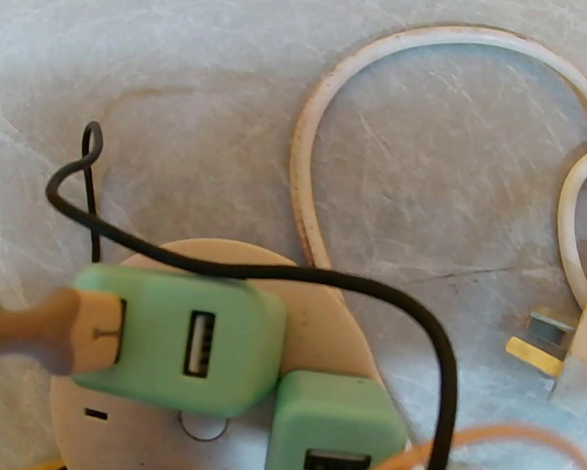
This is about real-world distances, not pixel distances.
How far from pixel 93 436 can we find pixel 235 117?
12.0 cm

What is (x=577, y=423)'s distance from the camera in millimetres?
160

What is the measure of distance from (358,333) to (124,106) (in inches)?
4.88

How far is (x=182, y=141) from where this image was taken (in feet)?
0.605

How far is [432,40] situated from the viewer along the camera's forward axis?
0.185m

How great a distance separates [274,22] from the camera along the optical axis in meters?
0.192

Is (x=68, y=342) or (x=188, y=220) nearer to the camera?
(x=68, y=342)

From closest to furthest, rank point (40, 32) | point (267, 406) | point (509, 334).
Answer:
point (267, 406), point (509, 334), point (40, 32)

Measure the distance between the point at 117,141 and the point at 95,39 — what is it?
0.173 feet

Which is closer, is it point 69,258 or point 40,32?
point 69,258

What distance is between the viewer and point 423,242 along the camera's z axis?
17.4 centimetres

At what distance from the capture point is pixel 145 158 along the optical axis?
0.603 ft

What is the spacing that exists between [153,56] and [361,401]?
154 millimetres

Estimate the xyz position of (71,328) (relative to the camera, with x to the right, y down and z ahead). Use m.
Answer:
(-0.045, 0.018, 0.097)

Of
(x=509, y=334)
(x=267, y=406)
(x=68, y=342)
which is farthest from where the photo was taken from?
(x=509, y=334)

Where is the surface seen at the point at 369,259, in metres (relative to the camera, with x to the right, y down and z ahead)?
(0.026, 0.008, 0.174)

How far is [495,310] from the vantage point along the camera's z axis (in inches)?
6.64

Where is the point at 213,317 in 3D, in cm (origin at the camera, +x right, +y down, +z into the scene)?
(-1.7, 1.8, 11.2)

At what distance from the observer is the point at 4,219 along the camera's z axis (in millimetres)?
182

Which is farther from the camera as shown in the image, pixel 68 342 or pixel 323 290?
pixel 323 290

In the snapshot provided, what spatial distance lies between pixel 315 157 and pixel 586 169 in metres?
0.105

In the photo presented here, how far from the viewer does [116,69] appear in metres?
0.192
